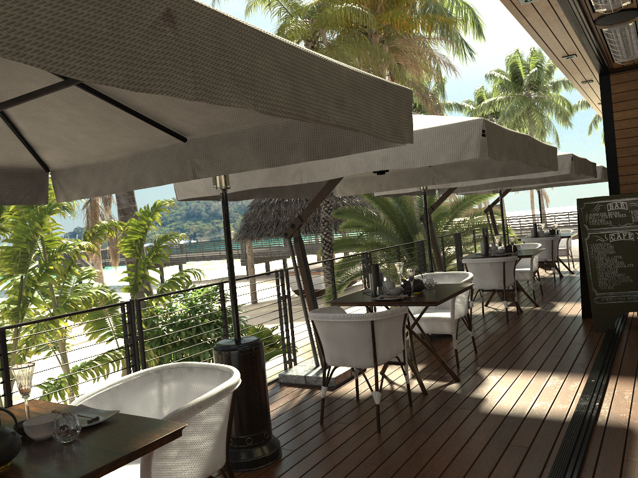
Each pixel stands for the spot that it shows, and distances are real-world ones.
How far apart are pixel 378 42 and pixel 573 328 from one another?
14.0 m

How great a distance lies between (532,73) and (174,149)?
44710 millimetres

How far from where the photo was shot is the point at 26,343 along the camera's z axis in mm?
7760

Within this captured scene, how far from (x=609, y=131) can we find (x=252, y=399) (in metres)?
6.09

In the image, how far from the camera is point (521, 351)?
5.21 m

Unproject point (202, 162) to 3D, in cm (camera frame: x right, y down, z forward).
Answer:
(-57, -32, 272)

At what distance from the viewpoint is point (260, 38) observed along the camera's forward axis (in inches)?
51.8

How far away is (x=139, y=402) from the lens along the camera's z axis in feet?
8.38

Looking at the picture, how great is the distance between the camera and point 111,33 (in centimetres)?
96

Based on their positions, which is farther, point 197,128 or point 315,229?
point 315,229

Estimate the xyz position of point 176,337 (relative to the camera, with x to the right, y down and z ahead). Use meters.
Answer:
(-2.61, 1.99, 10.11)

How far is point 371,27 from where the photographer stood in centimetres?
1789

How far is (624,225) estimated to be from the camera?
582 centimetres

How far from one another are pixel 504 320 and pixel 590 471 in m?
4.00

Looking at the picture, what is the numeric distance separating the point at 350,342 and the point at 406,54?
54.8 feet

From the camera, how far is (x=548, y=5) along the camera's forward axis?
4.49m

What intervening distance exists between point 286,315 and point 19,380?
3.31 meters

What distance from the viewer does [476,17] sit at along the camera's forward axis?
23.0m

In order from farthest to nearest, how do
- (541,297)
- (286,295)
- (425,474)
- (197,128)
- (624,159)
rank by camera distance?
1. (541,297)
2. (624,159)
3. (286,295)
4. (425,474)
5. (197,128)

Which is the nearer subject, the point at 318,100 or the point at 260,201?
the point at 318,100

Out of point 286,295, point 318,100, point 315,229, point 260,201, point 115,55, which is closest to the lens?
point 115,55

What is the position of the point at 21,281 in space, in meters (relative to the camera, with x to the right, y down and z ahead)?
(-4.13, 0.73, 7.67)

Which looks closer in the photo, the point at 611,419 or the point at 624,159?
the point at 611,419
